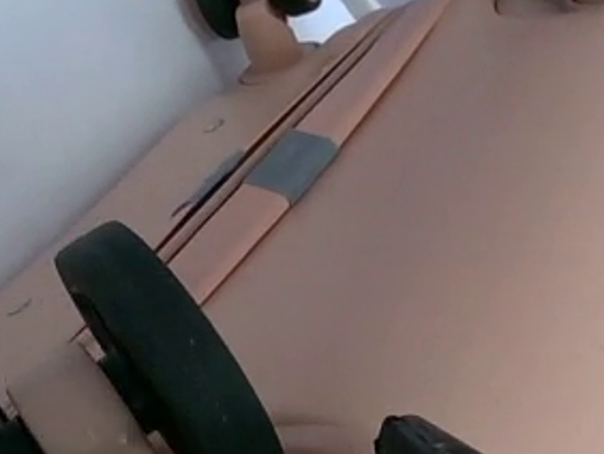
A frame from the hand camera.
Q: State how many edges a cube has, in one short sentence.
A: A cube has twelve edges.
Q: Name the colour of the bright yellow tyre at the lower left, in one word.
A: Black
Q: Judge whether the suitcase at <564, 232> lies more than 9cm away from the camera.
A: yep
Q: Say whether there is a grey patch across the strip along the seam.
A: Yes, there is.
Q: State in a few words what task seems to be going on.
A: Possibly handling or inspecting a suitcase
Q: How much more distant from the viewpoint is the point at <155, 28> than the point at <290, 418>? [centimeters] Reply in plain English.
A: My estimate is 21.2cm.
Q: Distance of the black-and-pink caster wheel at <114, 416> from the lens? [centimeters] Reply in plain English.
A: Roughly 11.8cm.
